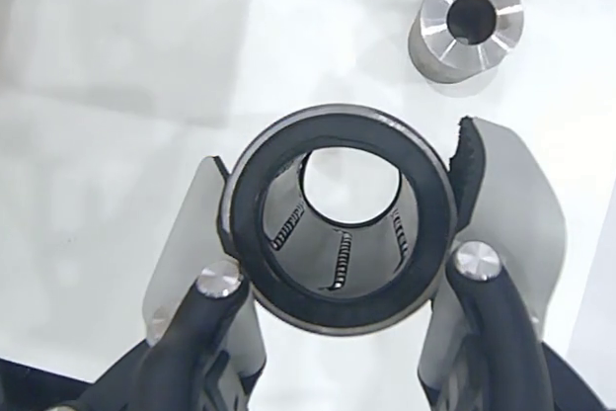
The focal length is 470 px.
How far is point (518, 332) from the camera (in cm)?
7.5
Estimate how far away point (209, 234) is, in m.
0.098
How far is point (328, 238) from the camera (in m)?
0.123
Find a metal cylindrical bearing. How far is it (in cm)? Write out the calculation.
Pixel: (324, 275)
Edges: (280, 119), (404, 317)
Apparent size = sqrt((404 - 280)^2 + (317 - 119)^2) = 234 px
True size ≈ 4.7 cm
Depth = focal length * true size / apparent size = 470 * 4.7 / 234 = 9.4 cm
